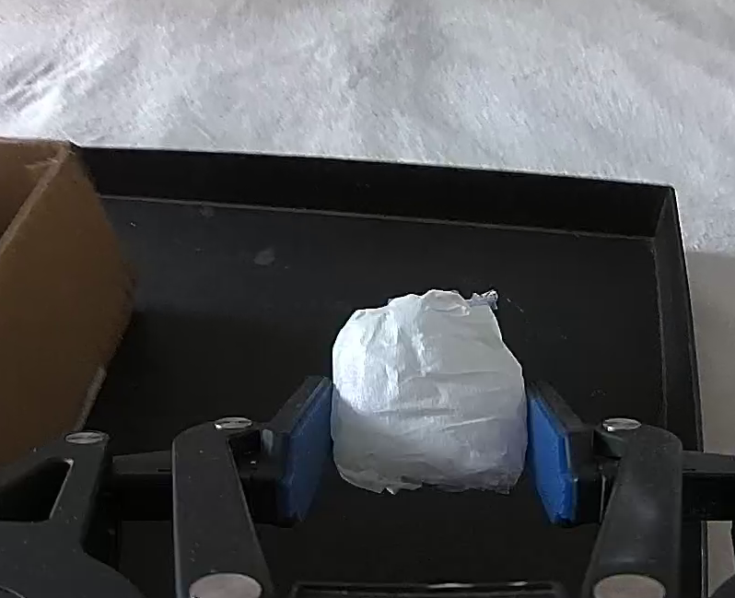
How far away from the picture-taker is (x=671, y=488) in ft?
0.243

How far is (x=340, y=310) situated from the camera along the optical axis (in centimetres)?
27.5

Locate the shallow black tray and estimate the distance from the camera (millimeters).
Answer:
(671, 266), 247 millimeters

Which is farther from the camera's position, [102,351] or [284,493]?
[102,351]

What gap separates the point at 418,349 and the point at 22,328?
0.145 m

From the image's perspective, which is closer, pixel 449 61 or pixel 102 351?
pixel 102 351

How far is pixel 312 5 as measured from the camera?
0.450 m

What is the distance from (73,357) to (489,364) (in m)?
0.166

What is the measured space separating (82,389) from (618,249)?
0.731ft

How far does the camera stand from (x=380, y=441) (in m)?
0.117

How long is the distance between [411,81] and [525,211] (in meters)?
0.138

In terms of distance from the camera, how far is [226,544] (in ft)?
0.224

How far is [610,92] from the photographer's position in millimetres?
357

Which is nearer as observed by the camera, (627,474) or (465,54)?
(627,474)

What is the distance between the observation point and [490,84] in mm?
374

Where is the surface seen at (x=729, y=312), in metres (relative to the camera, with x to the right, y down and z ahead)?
(0.149, 0.008, 0.257)

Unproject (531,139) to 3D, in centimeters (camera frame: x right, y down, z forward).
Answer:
(8.5, -8.2, 34.2)

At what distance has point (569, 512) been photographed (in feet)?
0.299
